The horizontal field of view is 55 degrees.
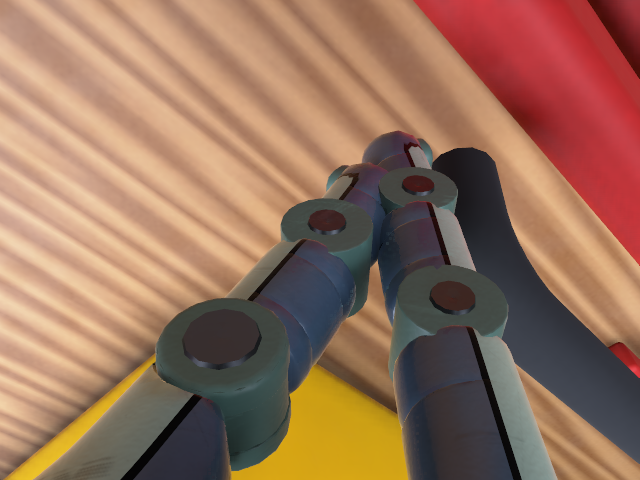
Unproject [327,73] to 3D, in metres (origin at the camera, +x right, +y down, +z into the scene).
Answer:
(0.004, -0.090, 0.333)

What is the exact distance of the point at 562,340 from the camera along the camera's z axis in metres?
0.091

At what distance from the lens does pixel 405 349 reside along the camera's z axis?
6.2 centimetres

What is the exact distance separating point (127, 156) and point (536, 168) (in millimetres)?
248

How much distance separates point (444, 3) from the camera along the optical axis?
0.092 meters

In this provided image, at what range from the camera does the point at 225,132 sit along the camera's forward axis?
35.0 centimetres

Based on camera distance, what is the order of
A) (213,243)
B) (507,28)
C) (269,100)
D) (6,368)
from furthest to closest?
(6,368) > (213,243) > (269,100) > (507,28)

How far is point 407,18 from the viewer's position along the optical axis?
31.8 cm

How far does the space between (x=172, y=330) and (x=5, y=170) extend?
0.342m

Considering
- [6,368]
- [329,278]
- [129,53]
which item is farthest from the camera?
[6,368]

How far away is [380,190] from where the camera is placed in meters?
0.082

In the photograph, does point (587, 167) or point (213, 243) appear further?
point (213, 243)

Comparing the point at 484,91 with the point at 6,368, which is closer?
the point at 484,91

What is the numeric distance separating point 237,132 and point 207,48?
51 mm

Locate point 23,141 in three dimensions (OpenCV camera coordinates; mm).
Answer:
(-166, -55, 343)

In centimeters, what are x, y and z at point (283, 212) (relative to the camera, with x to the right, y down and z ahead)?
(-2.3, -1.7, 38.7)

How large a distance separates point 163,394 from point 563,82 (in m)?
0.081

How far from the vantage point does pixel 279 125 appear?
34.9cm

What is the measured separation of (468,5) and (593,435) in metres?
0.575

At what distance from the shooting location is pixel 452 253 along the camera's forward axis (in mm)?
71

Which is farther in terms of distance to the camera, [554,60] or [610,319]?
[610,319]

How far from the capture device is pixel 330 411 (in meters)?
0.432

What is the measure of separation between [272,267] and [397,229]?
0.69 inches
